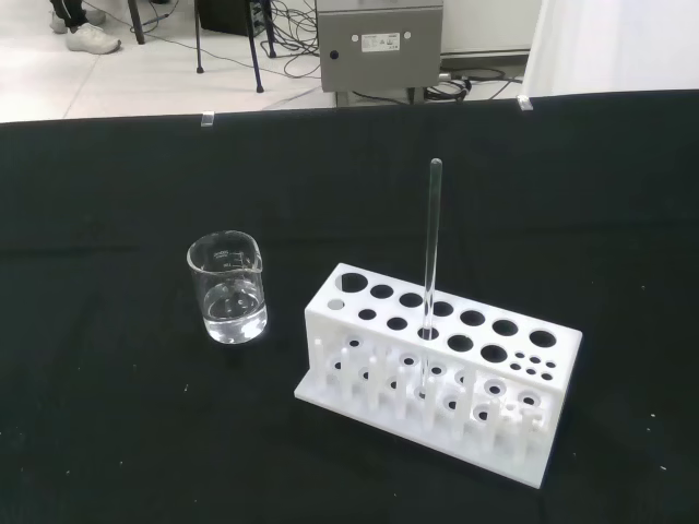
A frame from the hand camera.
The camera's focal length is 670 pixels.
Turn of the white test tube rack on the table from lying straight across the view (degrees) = 26
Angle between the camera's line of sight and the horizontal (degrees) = 40
